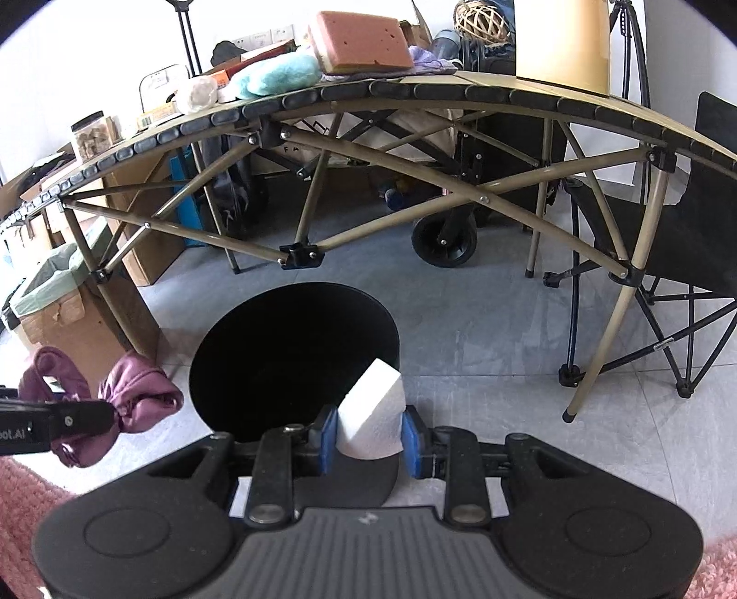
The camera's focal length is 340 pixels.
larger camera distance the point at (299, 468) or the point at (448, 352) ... point at (448, 352)
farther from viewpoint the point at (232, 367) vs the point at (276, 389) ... point at (276, 389)
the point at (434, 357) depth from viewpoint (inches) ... 25.9
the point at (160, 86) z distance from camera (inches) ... 39.0
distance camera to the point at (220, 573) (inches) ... 1.5
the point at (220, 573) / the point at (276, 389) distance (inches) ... 17.4
